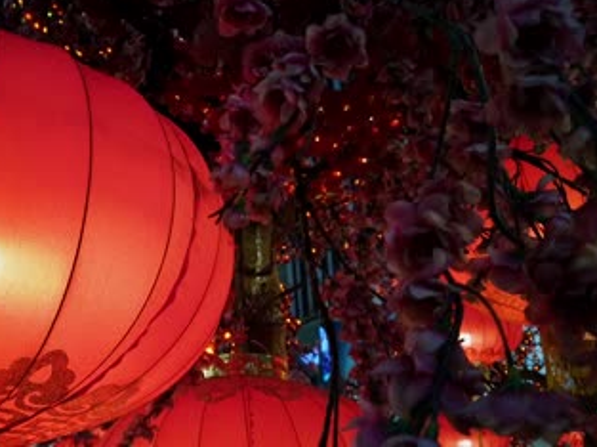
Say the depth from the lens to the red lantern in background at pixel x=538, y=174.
4.18 m
